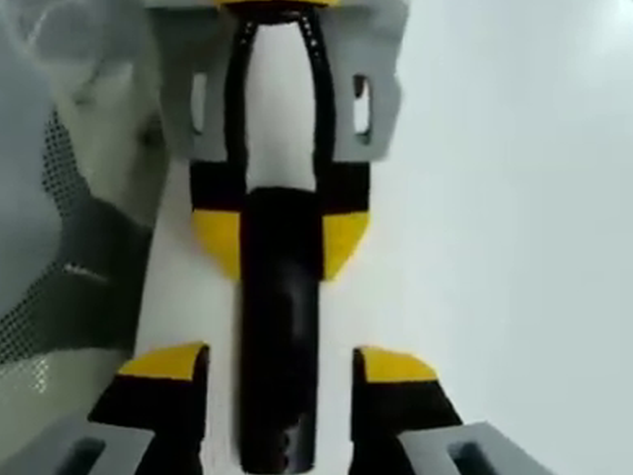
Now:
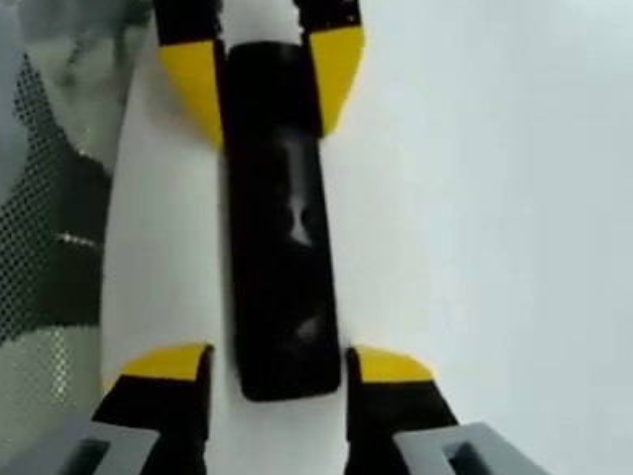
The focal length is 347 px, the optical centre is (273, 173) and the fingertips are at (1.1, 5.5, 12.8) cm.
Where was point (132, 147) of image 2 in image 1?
[162, 262]
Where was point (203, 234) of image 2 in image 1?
[218, 341]
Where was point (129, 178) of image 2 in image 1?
[158, 287]
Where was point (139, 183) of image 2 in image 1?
[167, 289]
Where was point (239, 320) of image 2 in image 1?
[244, 411]
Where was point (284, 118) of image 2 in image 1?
[293, 254]
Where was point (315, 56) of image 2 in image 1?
[325, 231]
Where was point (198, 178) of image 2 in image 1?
[217, 296]
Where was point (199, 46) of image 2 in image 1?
[228, 215]
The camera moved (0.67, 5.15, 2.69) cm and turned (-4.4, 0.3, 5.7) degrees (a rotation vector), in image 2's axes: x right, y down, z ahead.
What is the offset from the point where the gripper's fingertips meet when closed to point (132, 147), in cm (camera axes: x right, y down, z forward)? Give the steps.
Match in image 1: (162, 262)
Lens distortion: too large to triangulate
Depth ≈ 16.2 cm
Right of the camera ≈ -7.0 cm
Down from the camera ≈ -1.3 cm
From the fingertips = (right, down, depth) − fingertips = (-7.0, -1.3, 16.2) − (1.1, 5.5, 12.8) = (-8.1, -6.8, 3.4) cm
Would the fingertips close on that exact spot? no
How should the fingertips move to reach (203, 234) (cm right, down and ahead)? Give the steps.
Match in image 1: (218, 341)
Lens distortion: too large to triangulate
Depth ≈ 15.1 cm
Right of the camera ≈ -3.2 cm
Down from the camera ≈ 2.7 cm
From the fingertips = (right, down, depth) − fingertips = (-3.2, 2.7, 15.1) − (1.1, 5.5, 12.8) = (-4.3, -2.8, 2.3) cm
Would the fingertips close on that exact spot? no
